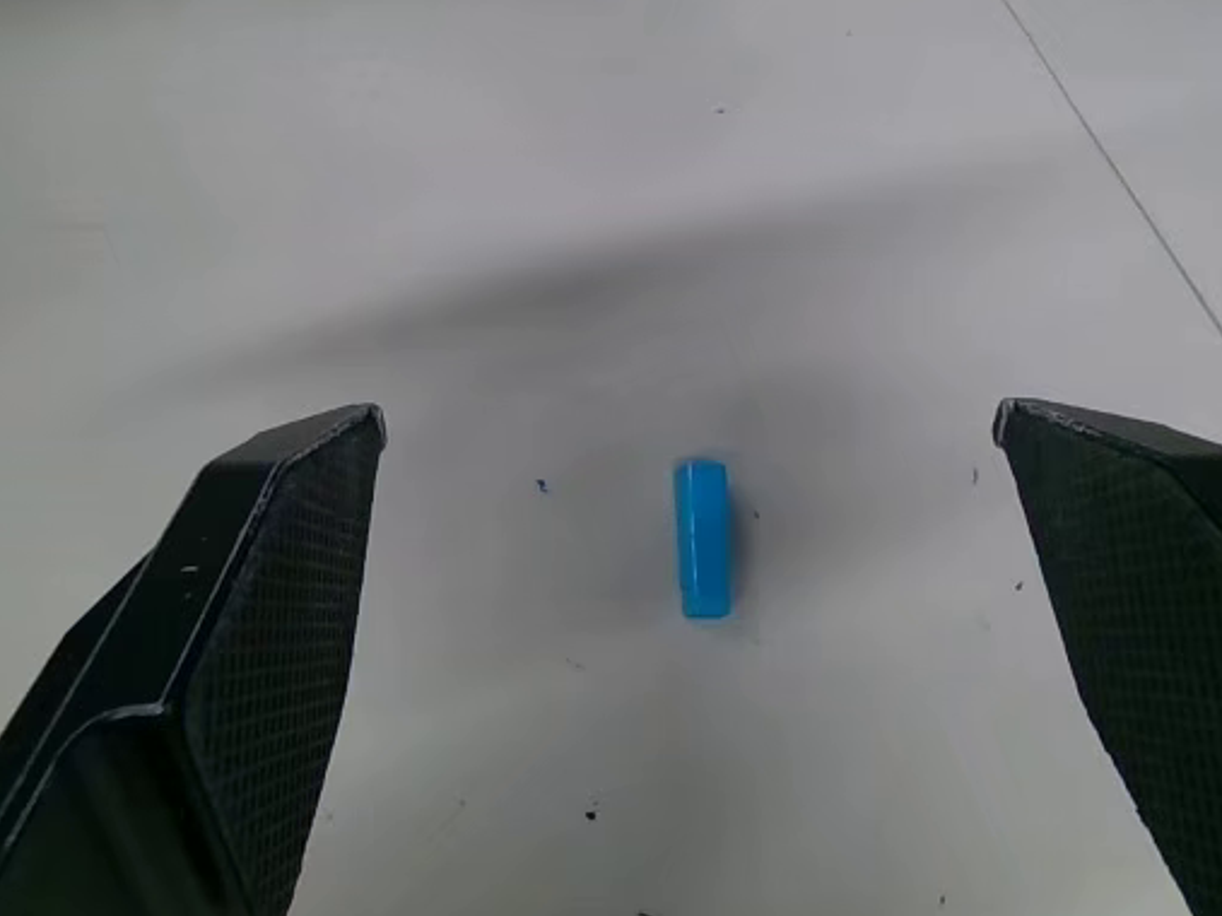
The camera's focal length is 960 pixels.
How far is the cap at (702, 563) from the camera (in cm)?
21.7
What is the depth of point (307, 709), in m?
0.08
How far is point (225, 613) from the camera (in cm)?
6.3
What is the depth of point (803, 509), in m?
0.21
